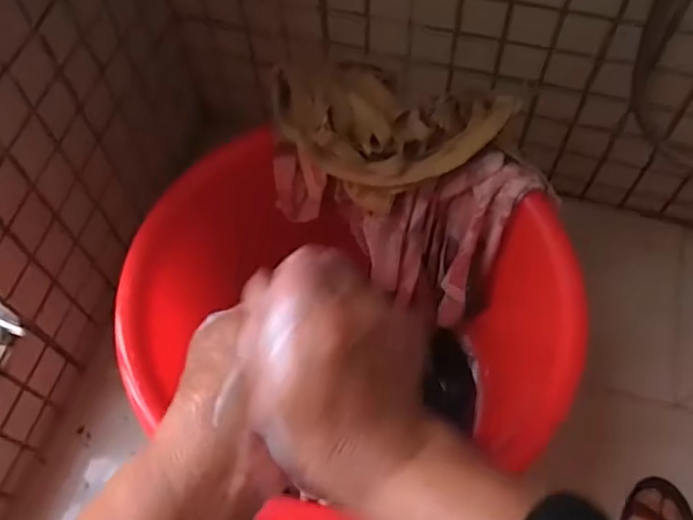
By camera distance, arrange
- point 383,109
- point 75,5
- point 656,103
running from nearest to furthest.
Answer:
point 383,109
point 75,5
point 656,103

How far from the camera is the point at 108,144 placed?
693mm

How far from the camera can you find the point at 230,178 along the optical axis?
520mm

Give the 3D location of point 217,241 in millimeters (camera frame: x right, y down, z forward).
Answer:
(-109, -15, 530)

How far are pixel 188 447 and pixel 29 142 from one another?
42.2cm

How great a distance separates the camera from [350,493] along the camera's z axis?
0.258 meters

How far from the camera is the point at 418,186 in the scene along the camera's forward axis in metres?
0.527

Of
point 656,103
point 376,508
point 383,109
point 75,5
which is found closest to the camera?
point 376,508

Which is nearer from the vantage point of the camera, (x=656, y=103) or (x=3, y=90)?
(x=3, y=90)

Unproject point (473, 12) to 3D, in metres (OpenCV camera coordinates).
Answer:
(0.131, -0.255, 0.649)

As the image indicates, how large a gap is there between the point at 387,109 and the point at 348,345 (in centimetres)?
27.9

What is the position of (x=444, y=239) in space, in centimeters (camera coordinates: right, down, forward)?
(8.9, -1.9, 56.7)

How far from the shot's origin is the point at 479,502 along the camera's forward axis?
24.4cm

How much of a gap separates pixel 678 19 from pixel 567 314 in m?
0.331

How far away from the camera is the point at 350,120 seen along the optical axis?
1.659 feet

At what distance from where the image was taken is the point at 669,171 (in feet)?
2.474

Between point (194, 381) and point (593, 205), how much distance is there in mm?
696

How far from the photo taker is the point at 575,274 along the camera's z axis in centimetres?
45.1

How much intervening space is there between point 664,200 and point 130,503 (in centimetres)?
76.0

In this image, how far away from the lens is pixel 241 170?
0.522m

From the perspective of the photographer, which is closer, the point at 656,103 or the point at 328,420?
the point at 328,420

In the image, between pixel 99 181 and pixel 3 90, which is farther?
pixel 99 181

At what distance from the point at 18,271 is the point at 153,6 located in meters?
0.338
